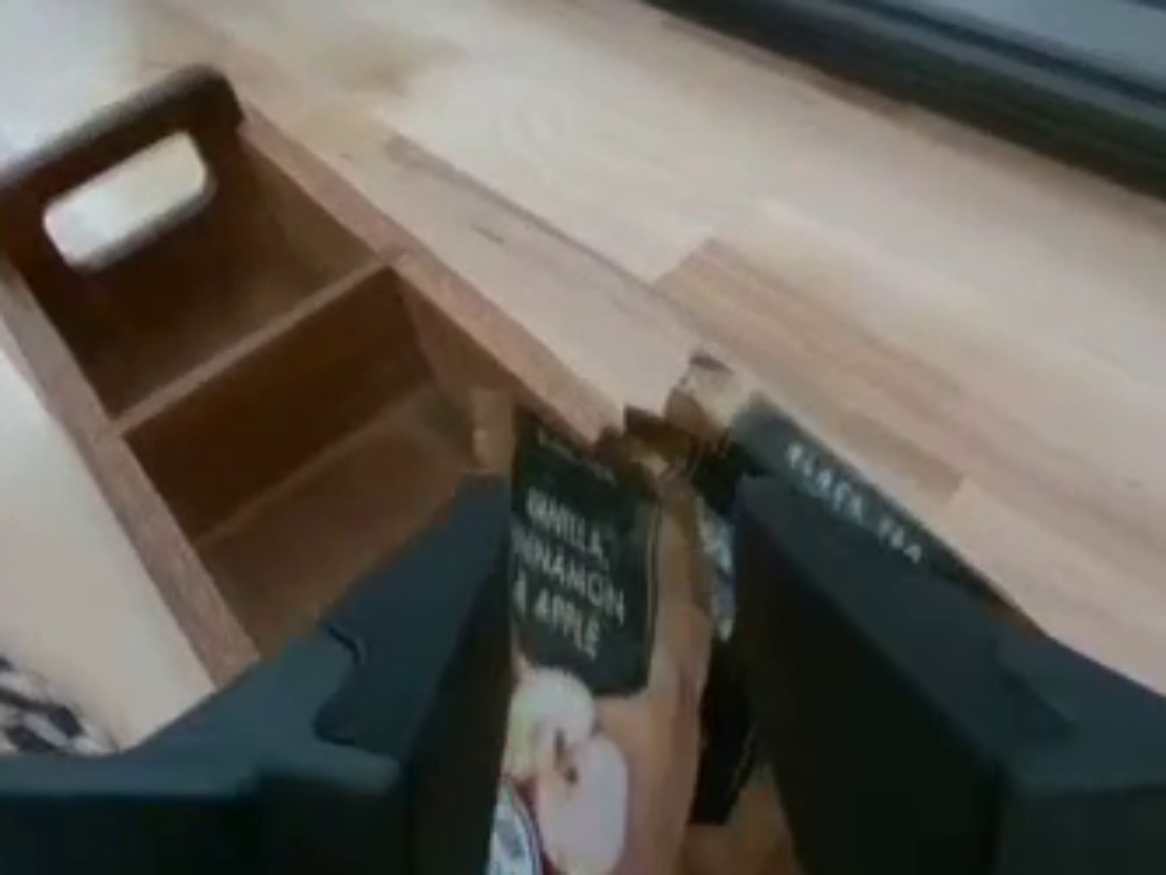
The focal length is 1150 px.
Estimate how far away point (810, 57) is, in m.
0.33
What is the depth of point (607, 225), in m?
0.30
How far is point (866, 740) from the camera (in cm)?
7.6
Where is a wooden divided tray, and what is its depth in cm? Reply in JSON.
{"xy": [257, 369], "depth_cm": 22.7}
